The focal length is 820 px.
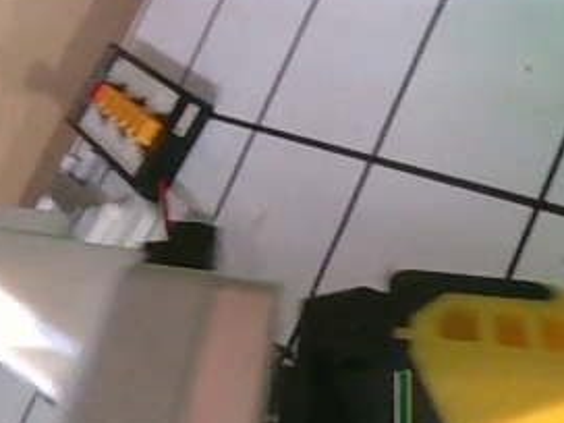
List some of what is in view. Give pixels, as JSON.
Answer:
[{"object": "thin green-yellow cable", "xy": [401, 421]}]

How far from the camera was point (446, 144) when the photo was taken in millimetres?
360

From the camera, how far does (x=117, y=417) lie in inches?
4.24

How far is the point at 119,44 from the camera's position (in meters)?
0.64

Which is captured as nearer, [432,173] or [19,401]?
[432,173]

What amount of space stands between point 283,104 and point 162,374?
0.36m

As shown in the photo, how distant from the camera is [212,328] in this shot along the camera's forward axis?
0.384 feet

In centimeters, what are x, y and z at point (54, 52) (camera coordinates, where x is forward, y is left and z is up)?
(68.6, 18.1, 12.8)

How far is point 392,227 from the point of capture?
36.5 centimetres

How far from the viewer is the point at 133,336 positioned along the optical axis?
0.12 metres

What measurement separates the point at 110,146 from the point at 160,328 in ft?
1.46

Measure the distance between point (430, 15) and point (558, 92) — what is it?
0.10m

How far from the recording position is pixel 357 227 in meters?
0.38

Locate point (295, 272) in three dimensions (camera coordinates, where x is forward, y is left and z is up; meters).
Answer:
(0.402, -0.007, -0.030)

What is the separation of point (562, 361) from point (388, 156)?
0.705ft

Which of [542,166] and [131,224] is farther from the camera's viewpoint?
[131,224]

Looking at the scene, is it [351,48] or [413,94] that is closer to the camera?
[413,94]

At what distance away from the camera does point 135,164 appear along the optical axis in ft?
1.70
